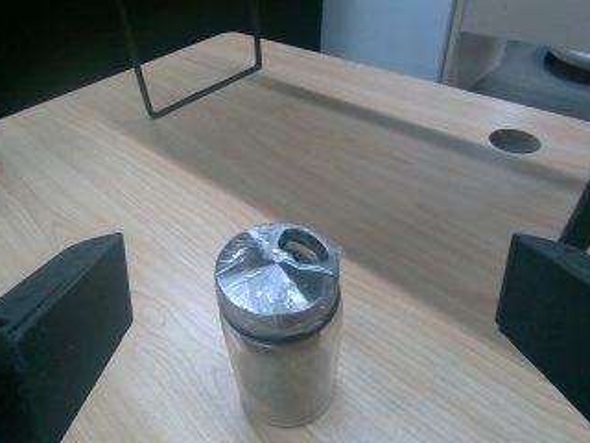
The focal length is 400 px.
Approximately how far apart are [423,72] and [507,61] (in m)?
0.73

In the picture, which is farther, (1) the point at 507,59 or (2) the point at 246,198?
(1) the point at 507,59

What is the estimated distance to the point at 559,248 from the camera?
0.09 meters

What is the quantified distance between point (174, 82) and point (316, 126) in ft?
0.98

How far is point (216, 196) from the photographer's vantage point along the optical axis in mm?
434

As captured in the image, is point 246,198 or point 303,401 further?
point 246,198

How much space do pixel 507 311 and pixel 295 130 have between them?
46.2 centimetres

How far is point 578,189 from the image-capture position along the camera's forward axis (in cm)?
41.3

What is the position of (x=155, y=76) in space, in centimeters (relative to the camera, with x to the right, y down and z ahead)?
(-24.8, -25.8, 70.5)

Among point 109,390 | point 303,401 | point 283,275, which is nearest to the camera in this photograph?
point 283,275

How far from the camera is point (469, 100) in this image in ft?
1.88

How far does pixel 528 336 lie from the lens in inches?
3.57

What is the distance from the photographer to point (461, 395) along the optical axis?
26.2 cm

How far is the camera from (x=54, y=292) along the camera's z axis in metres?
0.07

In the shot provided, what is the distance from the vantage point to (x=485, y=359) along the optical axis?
280mm

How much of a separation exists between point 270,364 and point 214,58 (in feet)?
2.28

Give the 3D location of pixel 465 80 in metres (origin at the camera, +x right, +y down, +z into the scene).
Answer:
(0.800, -0.663, 1.917)
